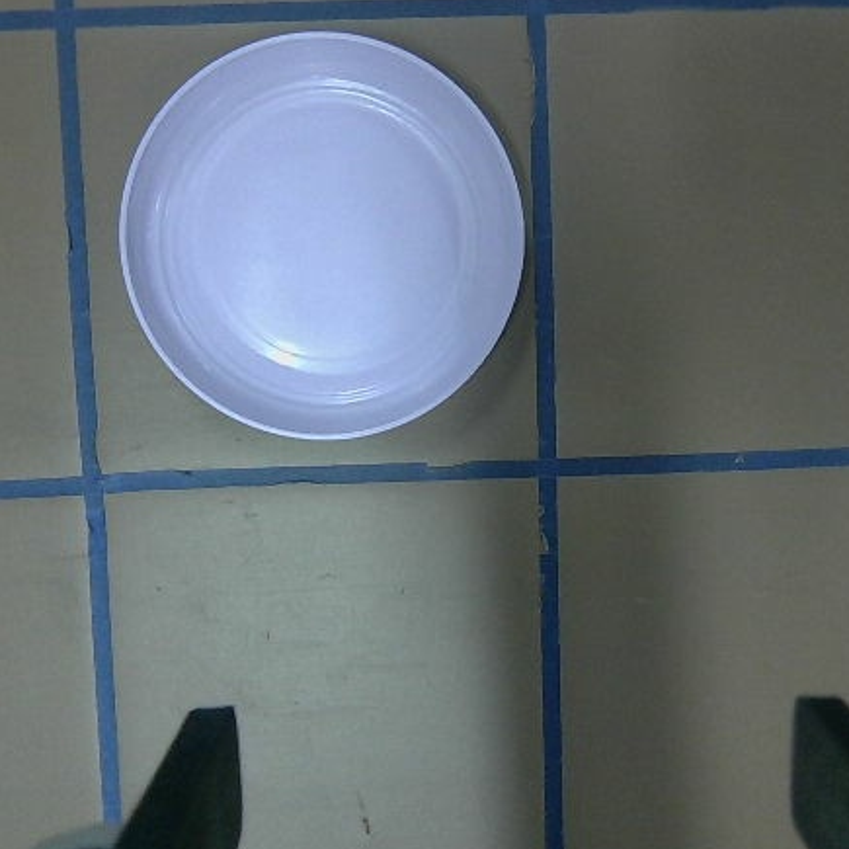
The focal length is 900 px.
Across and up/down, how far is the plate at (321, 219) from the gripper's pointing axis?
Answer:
Move 77 millimeters left and 114 millimeters up.
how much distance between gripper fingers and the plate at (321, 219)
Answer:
Around 352 millimeters, I'd say.
